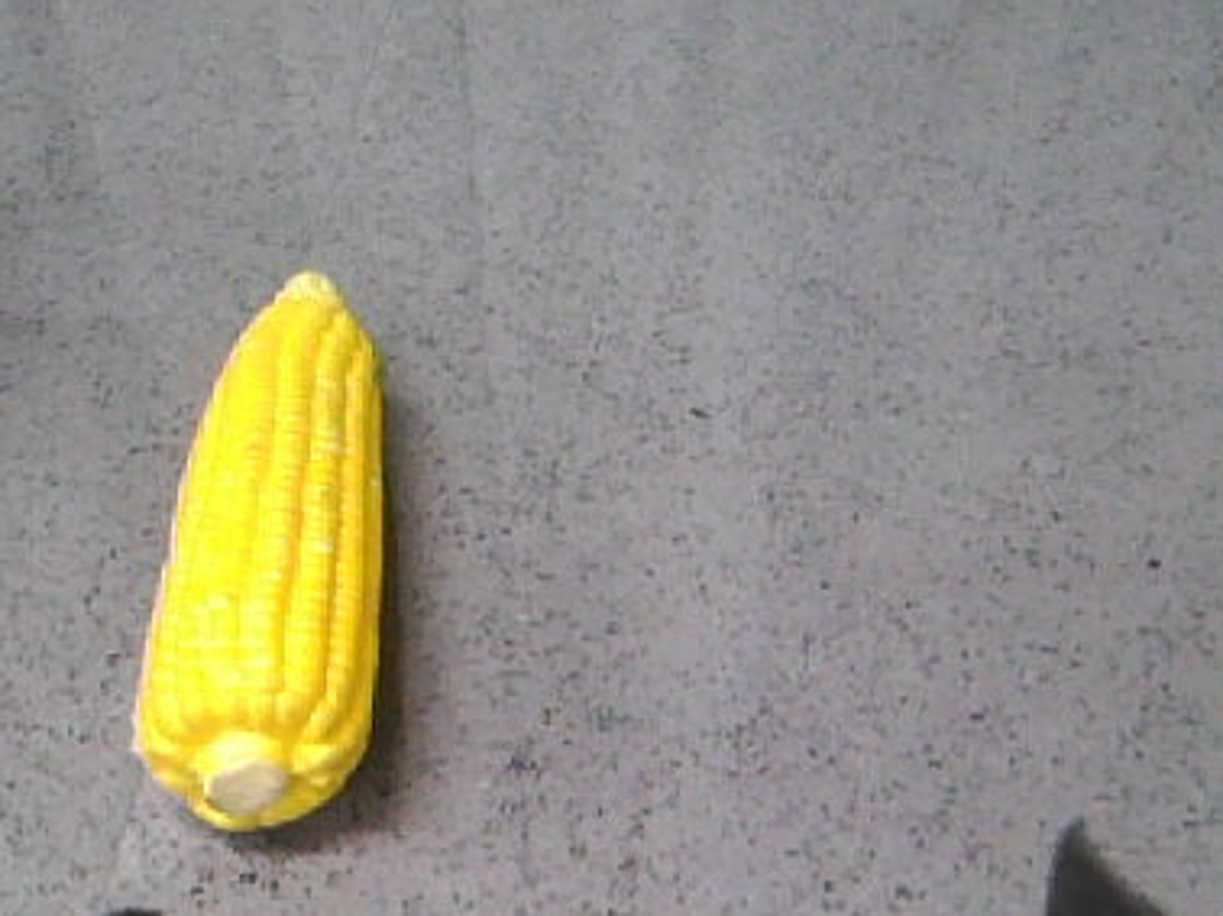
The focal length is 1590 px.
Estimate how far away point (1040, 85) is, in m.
0.584
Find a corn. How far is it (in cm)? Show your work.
Position in the image: (257, 681)
Endpoints: (171, 536), (379, 566)
Apparent size = √((379 − 171)² + (566 − 536)²) = 210 px
Physical size ≈ 4.5 cm
Distance from the camera = focal length × physical size ÷ apparent size = 1590 × 4.5 ÷ 210 = 34.1 cm
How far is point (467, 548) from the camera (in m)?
0.408
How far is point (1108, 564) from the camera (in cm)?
40.1
